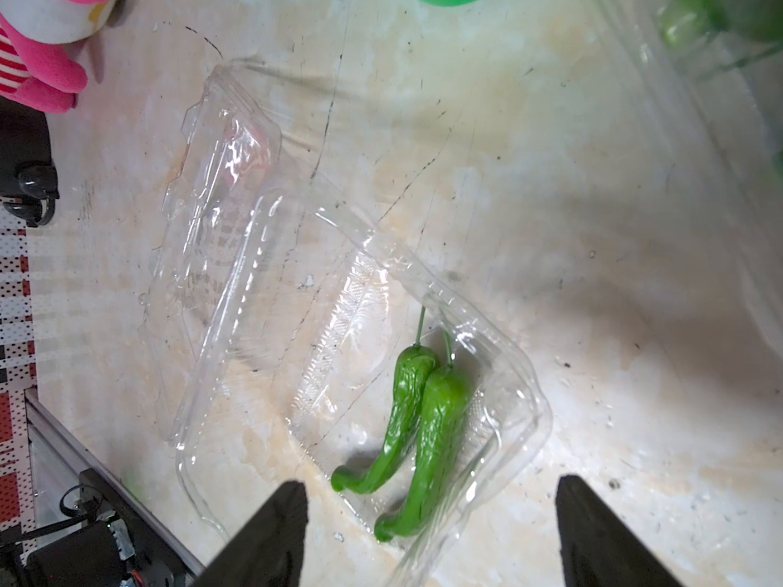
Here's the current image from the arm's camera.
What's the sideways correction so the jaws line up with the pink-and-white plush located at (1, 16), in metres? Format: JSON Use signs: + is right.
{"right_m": -0.306}

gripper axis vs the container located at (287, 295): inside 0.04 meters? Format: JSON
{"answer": false}

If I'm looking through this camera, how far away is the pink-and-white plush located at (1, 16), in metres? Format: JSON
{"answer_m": 0.268}

